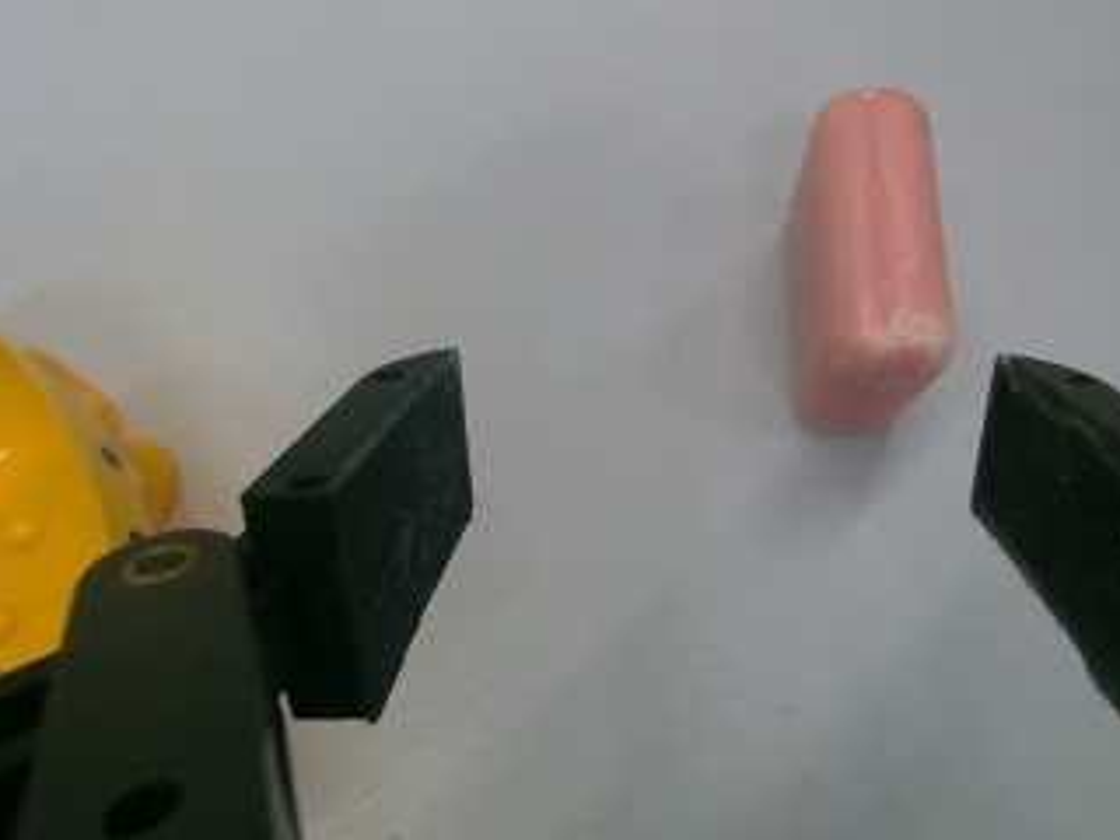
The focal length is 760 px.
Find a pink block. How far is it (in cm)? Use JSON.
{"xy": [869, 264], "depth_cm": 17.1}
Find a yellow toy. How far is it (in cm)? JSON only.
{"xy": [15, 502], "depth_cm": 17.8}
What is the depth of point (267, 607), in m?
0.073
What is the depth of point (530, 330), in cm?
22.4
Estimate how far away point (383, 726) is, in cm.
18.7
